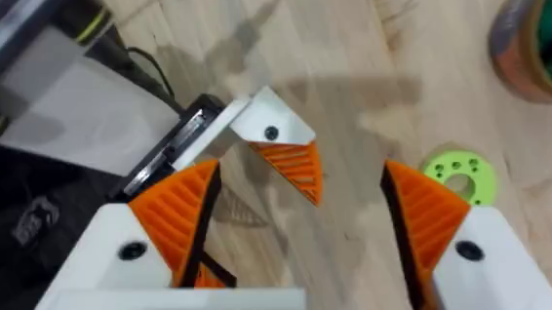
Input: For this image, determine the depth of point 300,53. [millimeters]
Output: about 402 millimeters
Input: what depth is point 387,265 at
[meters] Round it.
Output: about 0.45 meters
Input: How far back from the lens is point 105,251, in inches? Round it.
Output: about 5 inches
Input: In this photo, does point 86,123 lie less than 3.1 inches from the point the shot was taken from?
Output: no
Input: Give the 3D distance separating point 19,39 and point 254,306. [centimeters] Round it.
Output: about 12 centimeters
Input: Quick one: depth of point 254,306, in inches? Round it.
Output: about 4 inches
